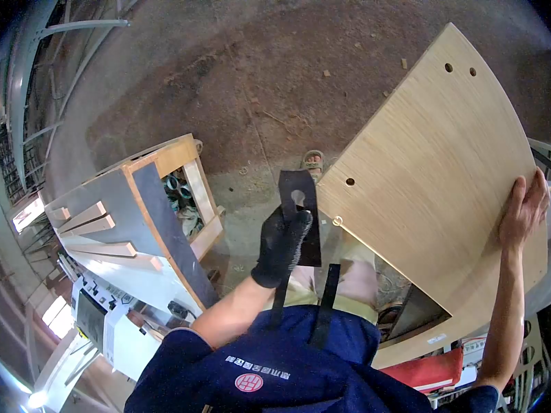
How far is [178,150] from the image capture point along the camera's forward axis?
0.898m

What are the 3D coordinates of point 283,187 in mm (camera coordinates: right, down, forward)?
(11, -26, 286)

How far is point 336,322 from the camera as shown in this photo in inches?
17.48

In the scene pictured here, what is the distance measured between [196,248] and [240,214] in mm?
439

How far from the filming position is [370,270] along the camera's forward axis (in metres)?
0.594

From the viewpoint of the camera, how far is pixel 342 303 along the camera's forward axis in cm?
48.3

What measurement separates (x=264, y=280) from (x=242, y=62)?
3.468 ft

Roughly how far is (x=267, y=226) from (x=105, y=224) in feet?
1.838

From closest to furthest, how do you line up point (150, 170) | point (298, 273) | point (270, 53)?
point (150, 170)
point (298, 273)
point (270, 53)

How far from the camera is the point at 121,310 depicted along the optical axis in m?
1.365

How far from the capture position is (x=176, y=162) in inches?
36.18

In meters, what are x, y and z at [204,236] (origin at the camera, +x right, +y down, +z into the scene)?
(-0.375, 0.162, 1.081)

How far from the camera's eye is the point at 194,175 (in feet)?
3.433

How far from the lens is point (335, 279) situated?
522mm

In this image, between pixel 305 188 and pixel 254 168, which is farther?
pixel 254 168

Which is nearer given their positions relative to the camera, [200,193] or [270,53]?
[270,53]

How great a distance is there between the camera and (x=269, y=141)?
1125 mm

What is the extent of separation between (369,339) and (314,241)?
34.9 cm

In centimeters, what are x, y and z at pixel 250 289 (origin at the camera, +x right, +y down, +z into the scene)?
(-4.0, 13.4, 32.4)

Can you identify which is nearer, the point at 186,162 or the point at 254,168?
the point at 186,162

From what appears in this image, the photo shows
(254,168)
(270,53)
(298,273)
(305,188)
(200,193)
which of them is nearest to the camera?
(305,188)

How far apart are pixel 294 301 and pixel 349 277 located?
0.175m

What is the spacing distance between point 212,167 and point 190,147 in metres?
0.307
